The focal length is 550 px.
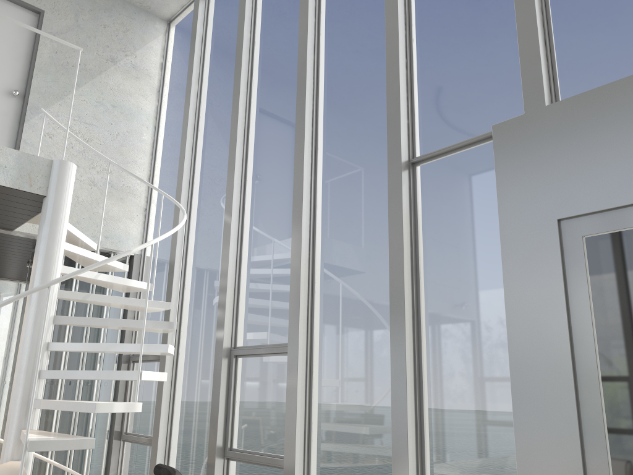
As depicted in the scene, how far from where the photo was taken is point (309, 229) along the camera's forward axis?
13.2 feet

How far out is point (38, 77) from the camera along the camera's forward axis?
18.4 feet

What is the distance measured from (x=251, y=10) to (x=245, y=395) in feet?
11.8

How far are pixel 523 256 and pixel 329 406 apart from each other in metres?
1.64

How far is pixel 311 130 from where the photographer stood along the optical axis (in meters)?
4.24

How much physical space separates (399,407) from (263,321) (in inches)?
60.4

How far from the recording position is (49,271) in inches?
161

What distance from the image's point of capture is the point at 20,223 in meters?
4.94

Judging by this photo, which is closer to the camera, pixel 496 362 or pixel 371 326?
pixel 496 362

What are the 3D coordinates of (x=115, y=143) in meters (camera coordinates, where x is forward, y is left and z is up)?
(6.06, 2.22, 1.04)

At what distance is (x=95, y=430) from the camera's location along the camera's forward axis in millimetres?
5610

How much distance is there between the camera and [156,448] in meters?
4.83

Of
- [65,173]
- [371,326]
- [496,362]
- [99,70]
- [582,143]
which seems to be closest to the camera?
[582,143]

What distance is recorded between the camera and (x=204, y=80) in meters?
5.84

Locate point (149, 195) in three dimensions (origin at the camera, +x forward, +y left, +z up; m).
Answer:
(6.22, 1.90, 0.47)

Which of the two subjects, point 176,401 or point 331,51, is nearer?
point 331,51

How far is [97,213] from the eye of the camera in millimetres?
5773

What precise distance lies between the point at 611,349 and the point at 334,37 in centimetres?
308

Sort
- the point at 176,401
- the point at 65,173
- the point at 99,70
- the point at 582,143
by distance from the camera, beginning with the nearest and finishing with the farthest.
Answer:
the point at 582,143
the point at 65,173
the point at 176,401
the point at 99,70

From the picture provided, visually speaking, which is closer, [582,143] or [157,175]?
[582,143]

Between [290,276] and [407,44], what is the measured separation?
178 centimetres

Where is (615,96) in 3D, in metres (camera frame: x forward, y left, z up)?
(2.52, -1.37, 0.65)

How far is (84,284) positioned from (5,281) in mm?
2591
